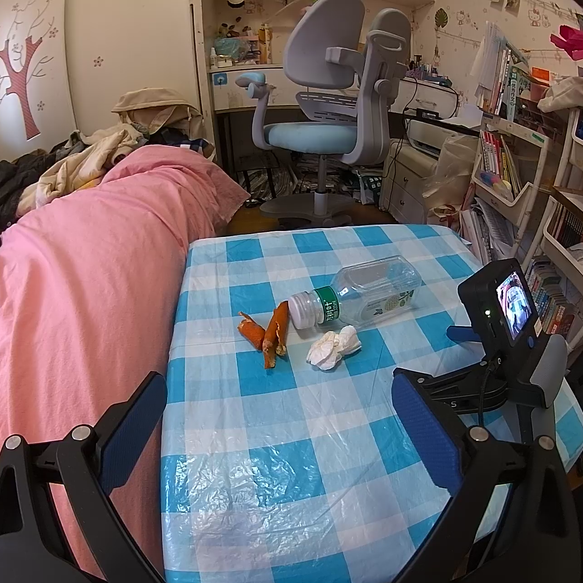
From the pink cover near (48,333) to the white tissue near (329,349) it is 317 mm.
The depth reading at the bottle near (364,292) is 288 mm.
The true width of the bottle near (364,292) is 68 mm.
